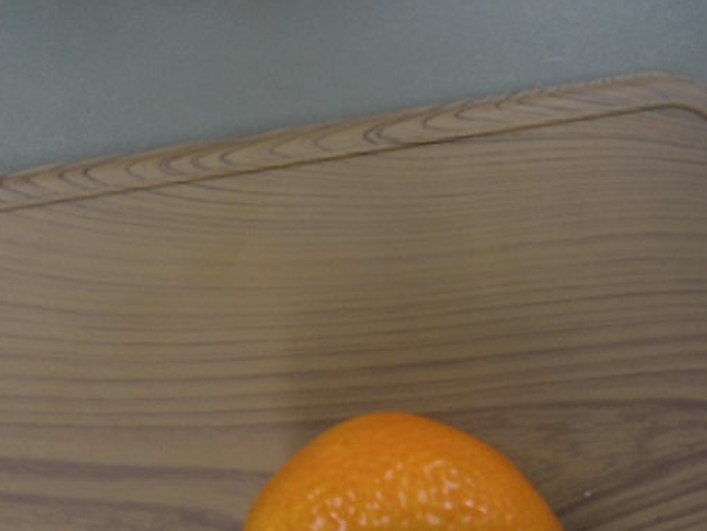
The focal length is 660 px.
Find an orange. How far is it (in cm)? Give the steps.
Location: (395, 494)
Edge pixels: (260, 496), (539, 496)
Span in the image = 539 - 260 = 279 px
Actual span ~ 5.9 cm
Depth = focal length * actual span / span in the image = 660 * 5.9 / 279 = 14.0 cm
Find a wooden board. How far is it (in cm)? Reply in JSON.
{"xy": [553, 271], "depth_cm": 18.7}
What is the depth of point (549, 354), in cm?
18.2
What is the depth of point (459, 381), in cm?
18.0
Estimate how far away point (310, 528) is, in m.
0.13
